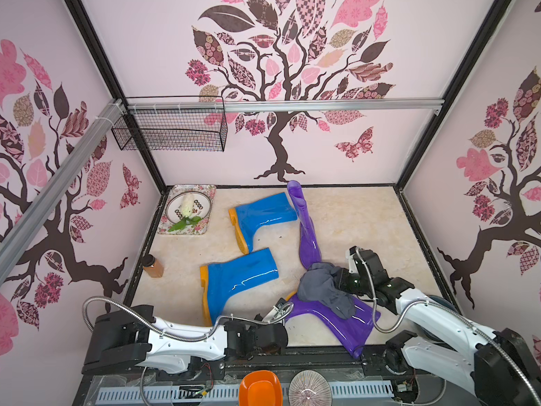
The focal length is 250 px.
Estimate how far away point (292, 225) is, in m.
1.082
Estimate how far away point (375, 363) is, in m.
0.749
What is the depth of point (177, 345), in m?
0.470
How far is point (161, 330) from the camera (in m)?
0.462
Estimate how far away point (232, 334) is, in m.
0.574
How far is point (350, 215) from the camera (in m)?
1.132
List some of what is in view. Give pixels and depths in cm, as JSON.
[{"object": "white flower with leaves", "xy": [187, 201], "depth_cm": 110.8}, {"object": "brown bottle black cap", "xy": [153, 267], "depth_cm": 87.6}, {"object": "patterned plate", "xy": [201, 205], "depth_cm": 114.2}, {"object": "floral tray", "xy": [167, 224], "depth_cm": 108.6}]
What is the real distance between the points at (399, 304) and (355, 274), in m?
0.182
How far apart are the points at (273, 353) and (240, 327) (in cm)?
9.9
